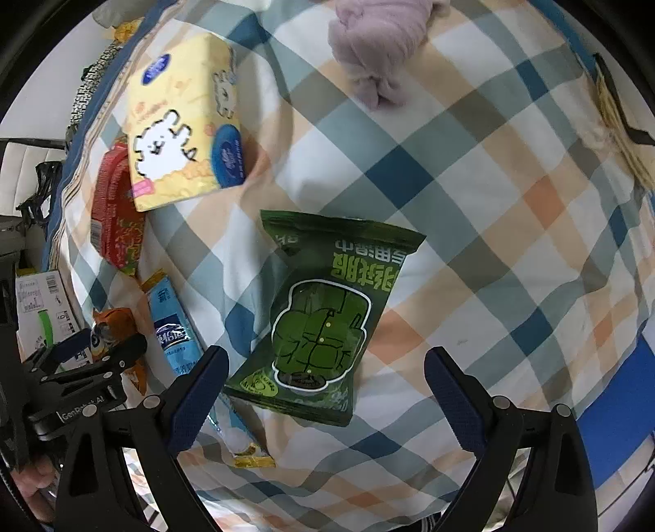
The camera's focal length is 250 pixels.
Prompt: What is the true 3D distance from pixel [282, 241] to the white cartoon animal near [161, 150]? Answer in a sentence.
Response: It comes to 79 millimetres.

Prompt: Depth reading at pixel [188, 359]? Tell me briefly.
Response: 149 millimetres or so.

Prompt: What's the z-distance of the white cartoon animal near [161, 150] from the camera? Tell me briefly.
Response: Depth: 91 millimetres.

Prompt: dist the dark green glossy snack pouch near [324, 315] to pixel [488, 209]? Tell me briefly.
Response: About 106 millimetres, straight-line.

Prompt: Work out how far pixel [188, 359] is from pixel [344, 293]. Tell me briefly.
Response: Around 117 millimetres, point to point.

Prompt: From this vantage point, how far off is the dark green glossy snack pouch near [324, 315]? Answer in a sentence.
Response: The depth is 127 millimetres.

Prompt: What's the camera's distance to pixel [488, 209]? Tell me briefly.
Response: 112 millimetres or so.

Prompt: Camera-to-pixel [389, 88] range? Answer in a sentence.
Response: It's about 106 millimetres away.

